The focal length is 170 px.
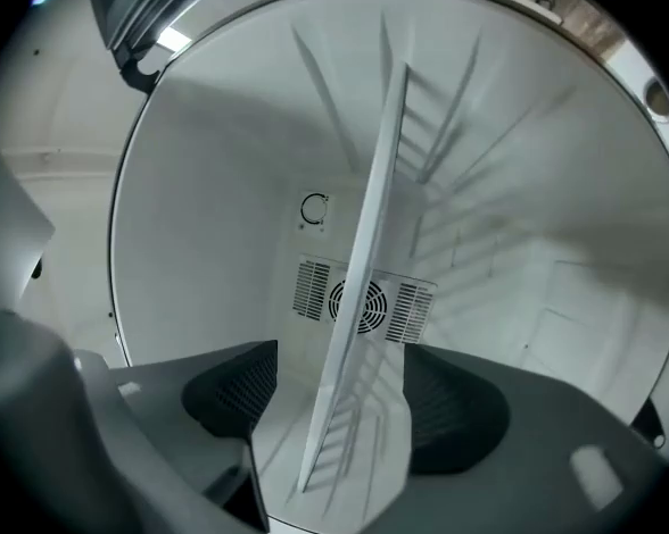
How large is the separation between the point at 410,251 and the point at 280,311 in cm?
21.5

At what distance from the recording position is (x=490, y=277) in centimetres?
18.6

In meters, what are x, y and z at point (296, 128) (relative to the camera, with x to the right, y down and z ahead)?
(-0.036, -0.127, 0.131)

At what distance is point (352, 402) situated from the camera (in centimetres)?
24.4

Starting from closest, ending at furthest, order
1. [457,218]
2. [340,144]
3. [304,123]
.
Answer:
[304,123]
[340,144]
[457,218]

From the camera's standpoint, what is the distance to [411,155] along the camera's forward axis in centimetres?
12.9

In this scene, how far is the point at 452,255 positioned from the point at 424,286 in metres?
0.056

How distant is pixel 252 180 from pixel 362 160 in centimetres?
12.5

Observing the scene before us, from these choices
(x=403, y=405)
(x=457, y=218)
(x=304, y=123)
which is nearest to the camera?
(x=304, y=123)

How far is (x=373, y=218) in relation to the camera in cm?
6.1

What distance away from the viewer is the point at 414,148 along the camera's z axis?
0.118 m

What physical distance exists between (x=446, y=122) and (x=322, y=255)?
20.1 cm

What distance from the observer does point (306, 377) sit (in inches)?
10.39

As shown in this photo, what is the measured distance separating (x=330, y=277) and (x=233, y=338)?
0.153m

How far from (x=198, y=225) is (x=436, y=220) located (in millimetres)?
263

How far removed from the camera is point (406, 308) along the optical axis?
219 millimetres

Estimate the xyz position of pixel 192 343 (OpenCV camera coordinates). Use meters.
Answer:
(-0.145, 0.079, 0.140)

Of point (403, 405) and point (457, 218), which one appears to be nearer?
point (457, 218)

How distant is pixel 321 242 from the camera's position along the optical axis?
0.240 meters

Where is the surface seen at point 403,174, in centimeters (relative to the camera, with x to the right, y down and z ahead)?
(7.7, -10.5, 17.1)

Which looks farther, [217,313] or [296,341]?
[296,341]

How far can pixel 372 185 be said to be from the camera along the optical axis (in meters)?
0.060

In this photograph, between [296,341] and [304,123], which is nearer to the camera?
[304,123]
